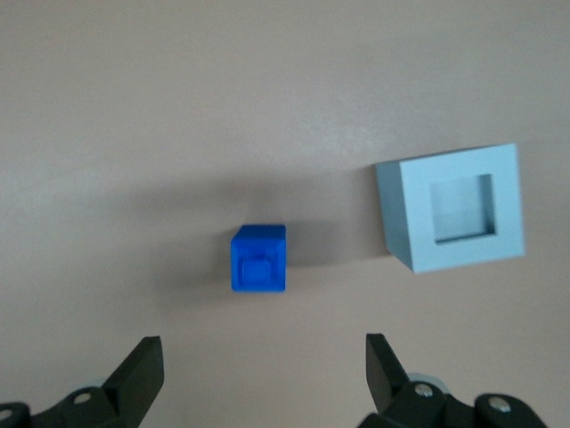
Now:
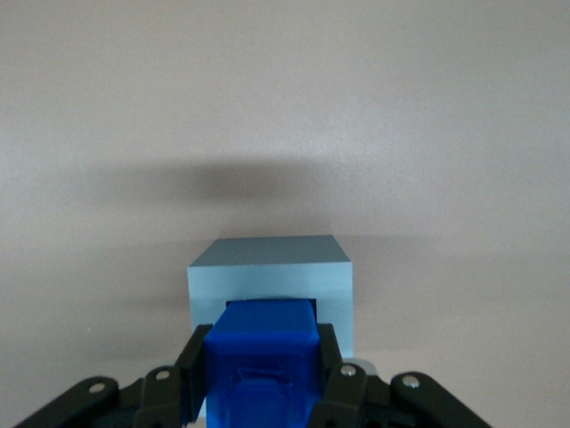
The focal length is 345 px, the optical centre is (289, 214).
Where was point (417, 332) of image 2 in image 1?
[535, 217]
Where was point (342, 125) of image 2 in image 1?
[463, 61]
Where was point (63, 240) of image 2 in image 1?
[258, 178]
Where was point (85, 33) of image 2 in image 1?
[263, 15]
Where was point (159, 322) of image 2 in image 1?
[336, 233]
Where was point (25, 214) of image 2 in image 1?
[227, 161]
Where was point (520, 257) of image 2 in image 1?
out of view
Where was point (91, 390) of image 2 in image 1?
on the gripper
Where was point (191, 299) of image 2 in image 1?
[404, 184]
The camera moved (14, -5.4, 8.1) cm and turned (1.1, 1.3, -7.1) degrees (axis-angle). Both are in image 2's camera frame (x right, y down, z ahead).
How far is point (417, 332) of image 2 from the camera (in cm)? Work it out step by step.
In image 1: (535, 217)
Lens distortion: small
Corrected for the turn = (535, 217) rotated by (-1.1, -1.3, 7.1) degrees = (521, 253)
Shift in x = 521 - 417 = 104 px
Pixels from centre = 521 - 289 = 232 px
Depth = (focal length * move right - pixels from centre * move ahead) / shift = (345 * 14 - 232 * 8.1) / 104 = (4830 - 1879.2) / 104 = 2950.8 / 104 = 28.4 cm
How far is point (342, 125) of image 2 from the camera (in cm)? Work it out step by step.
In image 1: (463, 61)
Lens distortion: small
Corrected for the turn = (463, 61) rotated by (-1.1, -1.3, 7.1) degrees = (469, 92)
Shift in x = 469 - 342 = 127 px
Pixels from centre = 469 - 289 = 180 px
Depth = (focal length * move right - pixels from centre * move ahead) / shift = (345 * 14 - 180 * 8.1) / 127 = (4830 - 1458) / 127 = 3372 / 127 = 26.6 cm
